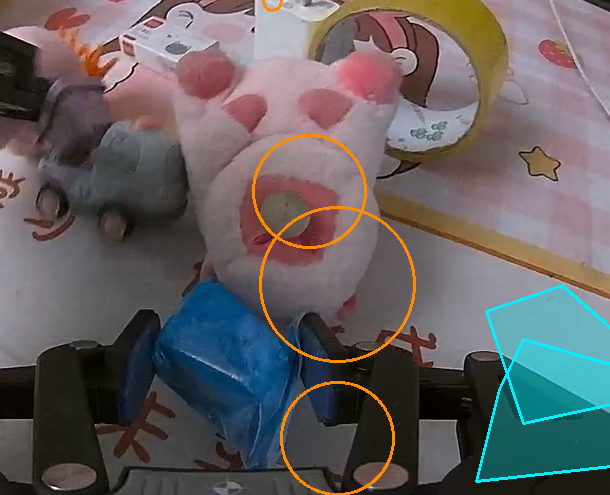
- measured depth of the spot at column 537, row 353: 20.1cm
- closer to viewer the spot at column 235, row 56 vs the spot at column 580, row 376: the spot at column 580, row 376
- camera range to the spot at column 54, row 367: 8.2cm
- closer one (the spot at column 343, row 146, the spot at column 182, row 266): the spot at column 343, row 146
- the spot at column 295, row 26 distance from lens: 25.0cm
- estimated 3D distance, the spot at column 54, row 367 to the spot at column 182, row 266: 12.9cm
